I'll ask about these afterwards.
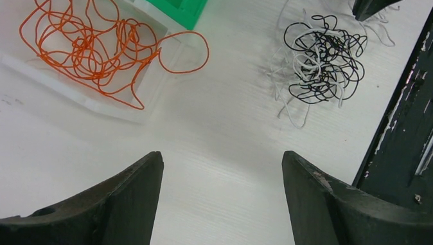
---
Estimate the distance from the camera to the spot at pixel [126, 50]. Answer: 345 mm.
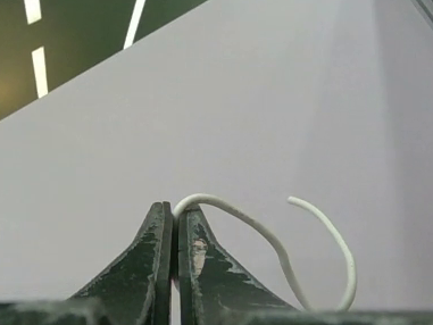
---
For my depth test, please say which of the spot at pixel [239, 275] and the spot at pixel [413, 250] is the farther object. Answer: The spot at pixel [413, 250].
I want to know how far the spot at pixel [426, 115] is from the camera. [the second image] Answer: 924 mm.
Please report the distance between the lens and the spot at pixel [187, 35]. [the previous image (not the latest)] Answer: 315 mm.
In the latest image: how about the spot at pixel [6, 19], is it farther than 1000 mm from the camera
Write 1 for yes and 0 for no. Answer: 1
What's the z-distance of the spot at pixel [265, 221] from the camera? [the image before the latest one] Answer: 374 mm.
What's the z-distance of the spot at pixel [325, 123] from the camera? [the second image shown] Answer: 865 mm.
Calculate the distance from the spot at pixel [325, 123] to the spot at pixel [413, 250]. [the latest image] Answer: 262 mm.
